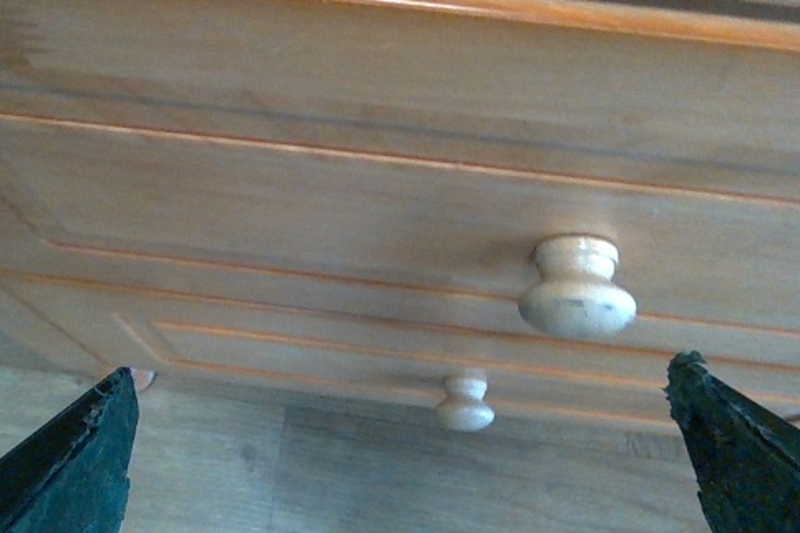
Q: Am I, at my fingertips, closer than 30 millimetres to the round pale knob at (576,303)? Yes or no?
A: no
